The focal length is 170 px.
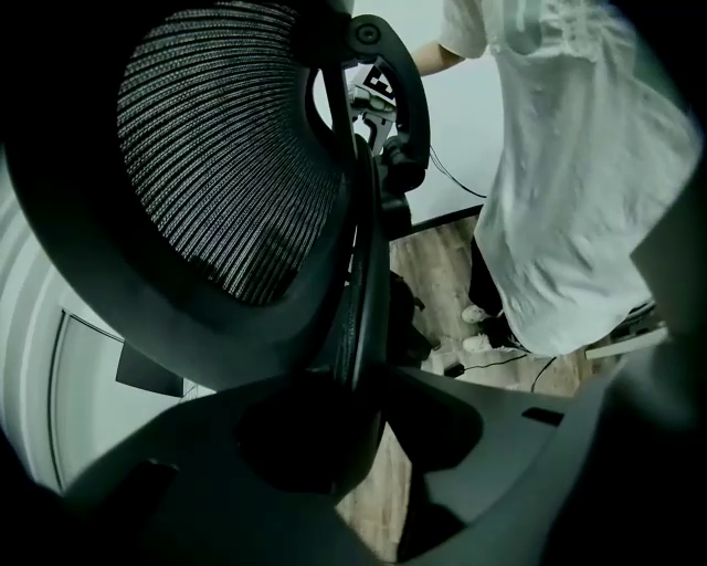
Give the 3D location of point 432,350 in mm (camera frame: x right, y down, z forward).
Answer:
(464, 411, 903)

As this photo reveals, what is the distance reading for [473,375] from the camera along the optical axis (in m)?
0.73

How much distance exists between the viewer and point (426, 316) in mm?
1018

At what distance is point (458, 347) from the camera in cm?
84.1

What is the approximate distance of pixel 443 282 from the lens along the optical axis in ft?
3.50

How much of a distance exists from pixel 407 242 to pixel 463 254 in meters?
0.47

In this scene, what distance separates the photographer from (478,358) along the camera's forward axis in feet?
2.49

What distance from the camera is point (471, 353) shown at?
79.7 cm

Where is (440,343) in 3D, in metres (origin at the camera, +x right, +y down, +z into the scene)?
(0.509, 0.364, 0.898)

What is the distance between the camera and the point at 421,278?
45.68 inches

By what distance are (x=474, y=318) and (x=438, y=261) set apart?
1.618 ft

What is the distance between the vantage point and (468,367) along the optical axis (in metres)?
0.76

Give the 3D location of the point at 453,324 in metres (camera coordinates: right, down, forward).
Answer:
(0.602, 0.258, 0.916)

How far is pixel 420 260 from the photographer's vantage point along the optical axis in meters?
1.23
